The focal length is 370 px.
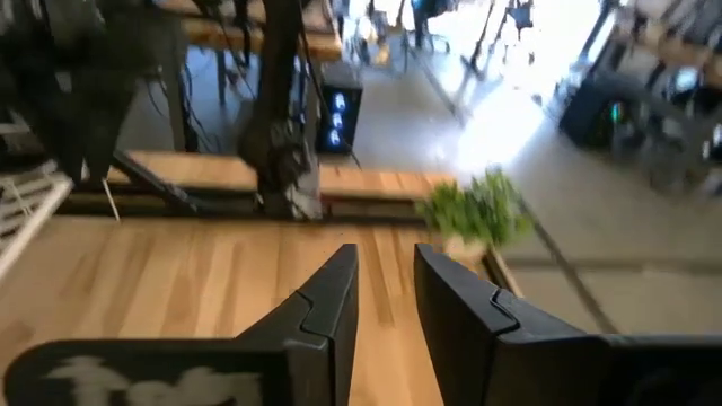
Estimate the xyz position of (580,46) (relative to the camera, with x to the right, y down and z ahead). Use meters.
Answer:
(2.546, -1.761, 4.179)

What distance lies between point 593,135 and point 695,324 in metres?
1.812

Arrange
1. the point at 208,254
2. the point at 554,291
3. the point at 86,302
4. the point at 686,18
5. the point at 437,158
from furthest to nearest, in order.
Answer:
the point at 686,18 > the point at 437,158 > the point at 554,291 > the point at 208,254 > the point at 86,302

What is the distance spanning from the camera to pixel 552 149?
3069 millimetres

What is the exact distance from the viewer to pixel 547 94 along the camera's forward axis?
4.017 meters

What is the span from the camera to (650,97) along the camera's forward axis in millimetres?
2834

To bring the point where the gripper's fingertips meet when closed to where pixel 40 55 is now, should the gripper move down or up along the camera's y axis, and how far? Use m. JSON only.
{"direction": "up", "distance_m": 0.116}

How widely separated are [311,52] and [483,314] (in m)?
1.512

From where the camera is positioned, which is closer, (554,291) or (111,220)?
(111,220)

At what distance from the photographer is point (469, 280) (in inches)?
3.16

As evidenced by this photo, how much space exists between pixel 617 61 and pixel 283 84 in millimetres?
3844

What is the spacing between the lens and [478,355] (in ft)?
0.210

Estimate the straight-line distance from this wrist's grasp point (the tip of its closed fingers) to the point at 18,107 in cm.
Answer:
29.8

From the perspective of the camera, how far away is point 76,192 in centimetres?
58.9

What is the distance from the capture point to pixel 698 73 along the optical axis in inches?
100.55

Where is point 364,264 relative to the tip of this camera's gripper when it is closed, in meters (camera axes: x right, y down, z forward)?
(-0.001, 0.086, 0.487)

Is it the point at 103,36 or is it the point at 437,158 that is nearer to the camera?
the point at 103,36

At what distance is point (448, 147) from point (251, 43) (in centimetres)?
179.7

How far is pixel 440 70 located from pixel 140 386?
176.81 inches

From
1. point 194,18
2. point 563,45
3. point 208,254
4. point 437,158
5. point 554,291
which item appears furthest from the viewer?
point 563,45

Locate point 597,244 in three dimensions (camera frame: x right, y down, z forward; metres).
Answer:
(1.411, 0.262, 2.155)

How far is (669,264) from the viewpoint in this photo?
6.937ft

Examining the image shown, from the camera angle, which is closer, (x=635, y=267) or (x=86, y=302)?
(x=86, y=302)

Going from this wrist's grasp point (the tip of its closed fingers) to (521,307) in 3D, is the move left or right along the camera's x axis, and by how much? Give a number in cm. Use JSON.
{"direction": "right", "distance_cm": 2.0}

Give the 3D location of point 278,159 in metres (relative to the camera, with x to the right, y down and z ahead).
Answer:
(-0.121, -0.060, 0.548)

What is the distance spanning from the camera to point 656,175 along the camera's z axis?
115.59 inches

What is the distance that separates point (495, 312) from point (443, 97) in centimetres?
371.6
